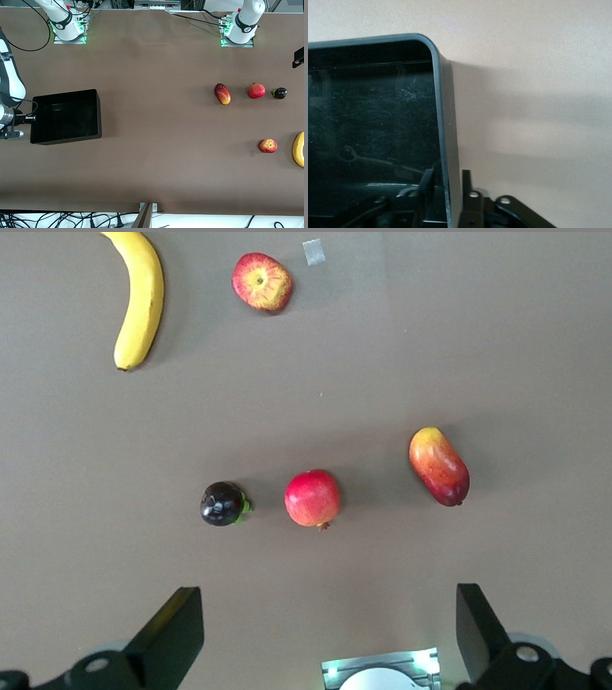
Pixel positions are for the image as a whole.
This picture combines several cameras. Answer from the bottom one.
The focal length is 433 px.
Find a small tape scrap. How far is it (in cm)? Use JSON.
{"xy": [313, 252], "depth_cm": 57.3}
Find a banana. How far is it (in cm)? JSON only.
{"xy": [139, 294], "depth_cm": 55.4}
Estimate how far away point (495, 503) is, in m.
0.662
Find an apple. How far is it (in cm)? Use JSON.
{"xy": [261, 282], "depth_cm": 52.5}
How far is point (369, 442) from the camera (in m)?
0.636
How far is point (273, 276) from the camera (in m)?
0.523
